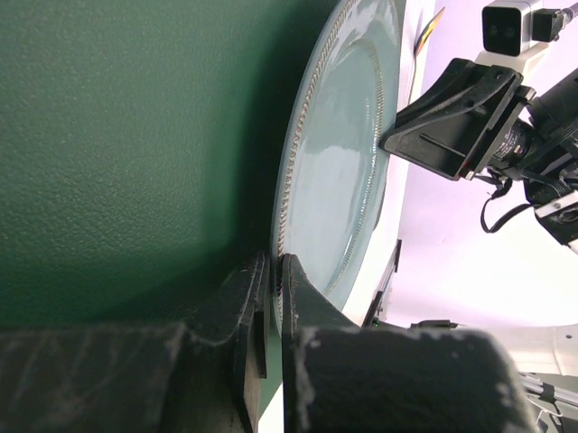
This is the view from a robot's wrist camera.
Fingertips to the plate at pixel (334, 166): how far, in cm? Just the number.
9.9
